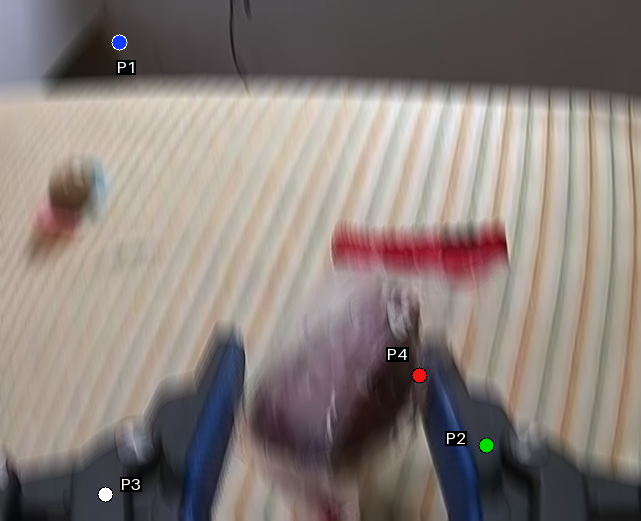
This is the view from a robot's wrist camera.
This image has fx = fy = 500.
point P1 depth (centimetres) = 68
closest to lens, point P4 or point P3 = point P3
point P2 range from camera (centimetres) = 8
